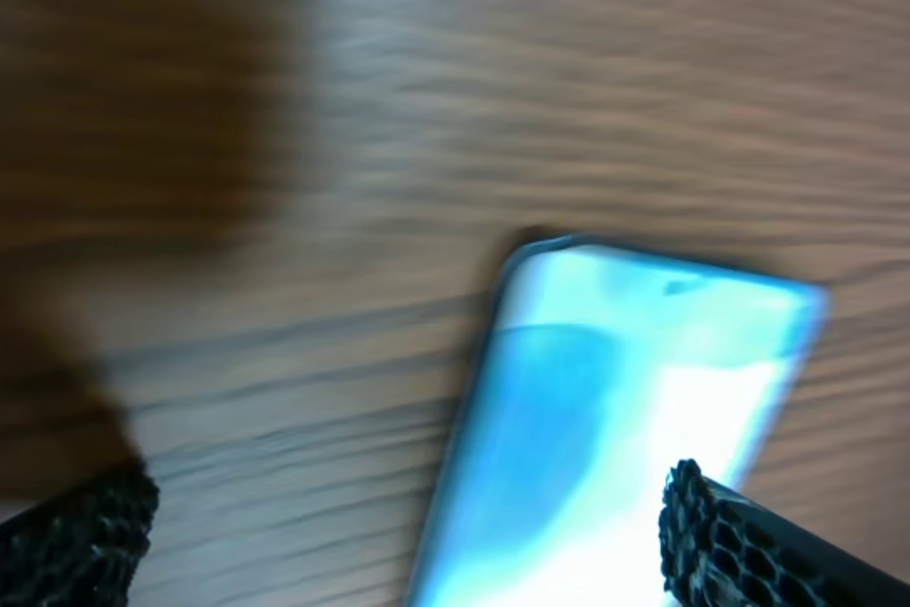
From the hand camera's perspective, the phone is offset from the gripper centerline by 0.015m up.
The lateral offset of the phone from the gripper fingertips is 0.050m to the right.
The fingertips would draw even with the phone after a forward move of 0.028m.
